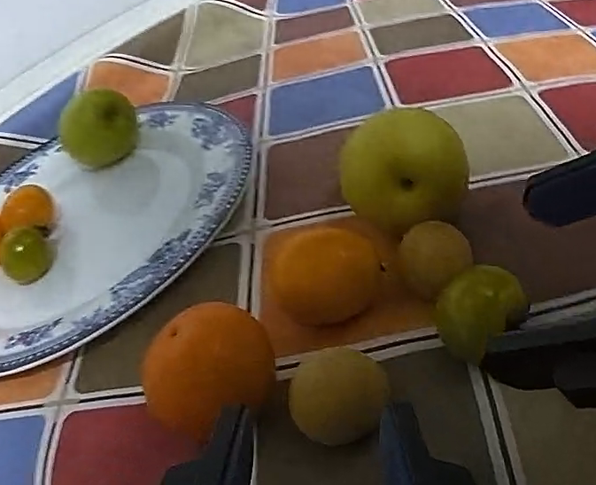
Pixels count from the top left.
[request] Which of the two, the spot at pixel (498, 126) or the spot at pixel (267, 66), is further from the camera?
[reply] spot at pixel (267, 66)
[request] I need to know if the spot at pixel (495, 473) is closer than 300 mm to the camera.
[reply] Yes
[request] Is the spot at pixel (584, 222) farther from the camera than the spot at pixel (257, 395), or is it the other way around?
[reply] spot at pixel (584, 222)
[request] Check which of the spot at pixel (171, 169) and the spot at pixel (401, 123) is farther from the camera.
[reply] spot at pixel (171, 169)
